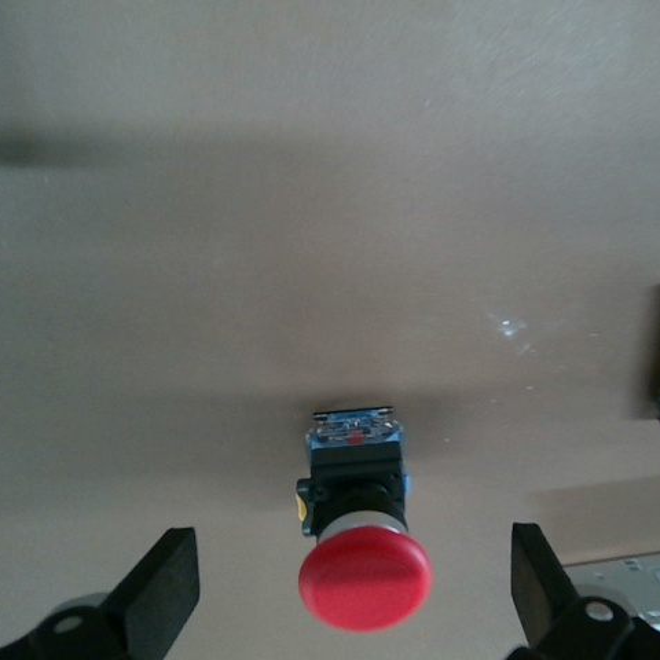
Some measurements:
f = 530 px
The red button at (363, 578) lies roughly 1.4 cm from the fingertips.
